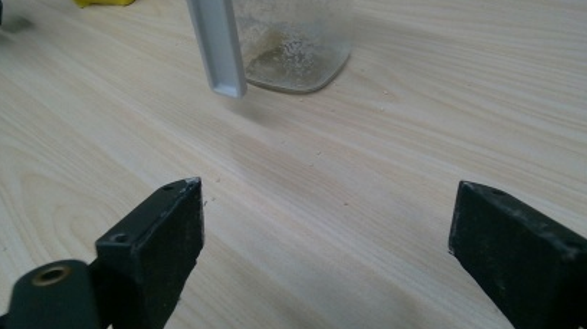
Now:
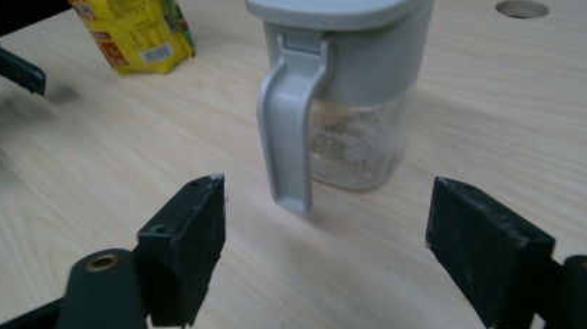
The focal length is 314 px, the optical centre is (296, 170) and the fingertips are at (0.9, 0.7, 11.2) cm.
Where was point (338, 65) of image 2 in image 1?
out of view
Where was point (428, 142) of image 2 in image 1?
[371, 56]
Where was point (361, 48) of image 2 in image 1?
out of view
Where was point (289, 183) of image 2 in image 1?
[223, 72]
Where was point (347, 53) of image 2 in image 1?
out of view
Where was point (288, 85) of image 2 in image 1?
out of view
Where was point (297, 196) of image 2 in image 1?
[230, 83]
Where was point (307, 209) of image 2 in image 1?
[241, 94]
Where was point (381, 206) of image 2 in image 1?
[321, 105]
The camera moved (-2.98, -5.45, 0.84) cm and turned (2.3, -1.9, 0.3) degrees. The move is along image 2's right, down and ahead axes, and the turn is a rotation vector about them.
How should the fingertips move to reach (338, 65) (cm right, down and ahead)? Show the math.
Match in image 1: out of view, so can't triangulate
Depth by eye: about 13.4 cm
Right of the camera = (x - centre x) * depth / focal length = (338 - 296) * 13.4 / 314 = 1.8 cm
Down from the camera = (y - centre y) * depth / focal length = (65 - 170) * 13.4 / 314 = -4.5 cm
From the fingertips = (right, down, depth) - fingertips = (1.8, -4.5, 13.4) - (0.9, 0.7, 11.2) = (0.9, -5.2, 2.2) cm
Is that point where the fingertips would close? no
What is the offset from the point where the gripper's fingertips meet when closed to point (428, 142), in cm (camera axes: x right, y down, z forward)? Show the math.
Match in image 1: (371, 56)
Lens distortion: small
Without the rotation = (371, 56) rotated by (-2.3, 1.9, -0.3) degrees = (380, 69)
Parallax in y = 69 - 142 = -73 px
Pixels from centre = 69 - 170 = -101 px
Depth = (focal length * move down - pixels from centre * move ahead) / parallax = (314 * (-5.45) - (-101) * 0.84) / (-73) = (-1711.3 - (-84.84)) / (-73) = -1626.46 / (-73) = 22.3 cm
Right of the camera = (x - centre x) * depth / focal length = (428 - 296) * 22.3 / 314 = 9.4 cm
Down from the camera = (y - centre y) * depth / focal length = (142 - 170) * 22.3 / 314 = -2.0 cm
From the fingertips = (right, down, depth) - fingertips = (9.4, -2.0, 22.3) - (0.9, 0.7, 11.2) = (8.5, -2.7, 11.1) cm
Is that point where the fingertips would close? no
